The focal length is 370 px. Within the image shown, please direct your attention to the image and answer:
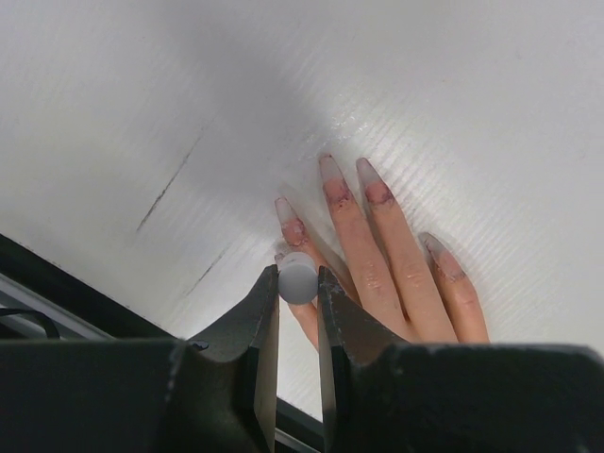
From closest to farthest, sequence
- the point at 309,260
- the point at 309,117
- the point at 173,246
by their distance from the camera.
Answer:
the point at 309,260
the point at 309,117
the point at 173,246

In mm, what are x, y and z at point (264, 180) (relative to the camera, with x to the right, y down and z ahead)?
(-19, -24, 177)

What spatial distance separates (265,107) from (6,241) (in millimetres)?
149

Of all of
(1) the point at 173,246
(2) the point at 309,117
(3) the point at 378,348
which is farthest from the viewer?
(1) the point at 173,246

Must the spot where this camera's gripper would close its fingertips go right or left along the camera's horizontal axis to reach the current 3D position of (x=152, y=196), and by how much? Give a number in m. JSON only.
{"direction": "left", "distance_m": 0.071}

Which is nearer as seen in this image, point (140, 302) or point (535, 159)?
point (535, 159)

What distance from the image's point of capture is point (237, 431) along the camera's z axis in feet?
0.20

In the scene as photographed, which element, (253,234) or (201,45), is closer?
(201,45)

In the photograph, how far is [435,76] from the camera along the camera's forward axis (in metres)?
0.16

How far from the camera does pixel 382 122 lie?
16.9 centimetres

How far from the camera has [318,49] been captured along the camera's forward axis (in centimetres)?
15.7

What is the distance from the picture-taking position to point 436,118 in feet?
0.56

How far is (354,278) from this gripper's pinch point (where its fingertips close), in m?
0.03

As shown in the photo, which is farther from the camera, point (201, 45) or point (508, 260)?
point (508, 260)

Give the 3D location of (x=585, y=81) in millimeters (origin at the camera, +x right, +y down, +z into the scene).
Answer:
(127, -68, 166)

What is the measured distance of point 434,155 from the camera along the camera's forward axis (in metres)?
0.17

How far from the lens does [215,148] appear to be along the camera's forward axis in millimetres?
170

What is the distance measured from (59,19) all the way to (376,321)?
0.17 metres

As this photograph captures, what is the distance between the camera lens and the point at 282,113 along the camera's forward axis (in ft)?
0.55

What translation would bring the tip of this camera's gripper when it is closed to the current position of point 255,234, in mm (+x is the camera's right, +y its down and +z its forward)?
(-23, -16, 37)

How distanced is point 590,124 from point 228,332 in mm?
191

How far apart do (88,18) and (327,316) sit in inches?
6.09

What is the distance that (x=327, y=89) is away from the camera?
0.16m

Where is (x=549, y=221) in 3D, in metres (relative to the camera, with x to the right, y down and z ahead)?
(0.127, -0.006, 0.190)

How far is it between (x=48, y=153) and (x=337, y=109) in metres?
0.13

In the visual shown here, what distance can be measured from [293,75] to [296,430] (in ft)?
0.71

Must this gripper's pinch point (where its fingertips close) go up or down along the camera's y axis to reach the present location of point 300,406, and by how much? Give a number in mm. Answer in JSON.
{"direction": "down", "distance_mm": 93}
